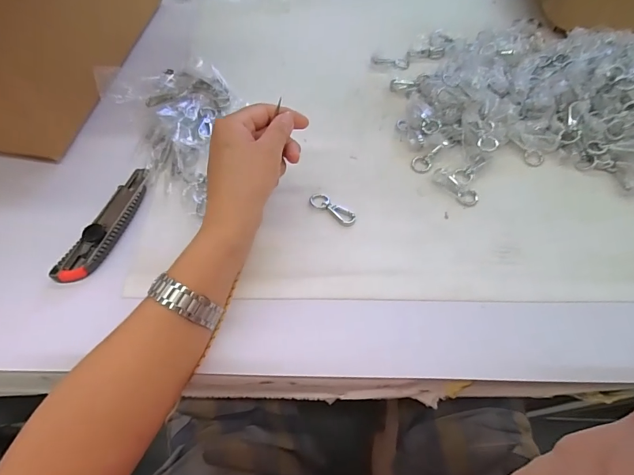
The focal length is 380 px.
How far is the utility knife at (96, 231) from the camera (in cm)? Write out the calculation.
Edges: (148, 171), (57, 282)
Physical size across the line of sight ≈ 15.5 cm
Size in pixels = sqrt((148 - 57)^2 + (282 - 171)^2) = 144 px
Depth = focal length * physical size / size in pixels = 380 * 15.5 / 144 = 40.9 cm
